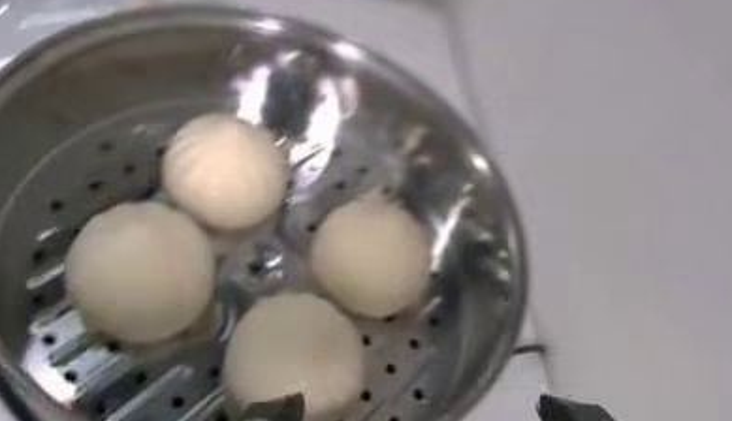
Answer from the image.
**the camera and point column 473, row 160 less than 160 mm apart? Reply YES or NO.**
NO.

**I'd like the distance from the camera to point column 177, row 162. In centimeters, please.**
37.8 cm.

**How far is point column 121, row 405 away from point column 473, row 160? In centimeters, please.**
24.8 cm.

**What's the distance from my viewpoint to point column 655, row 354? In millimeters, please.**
454 mm.

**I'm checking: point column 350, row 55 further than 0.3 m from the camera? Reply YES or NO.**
YES.

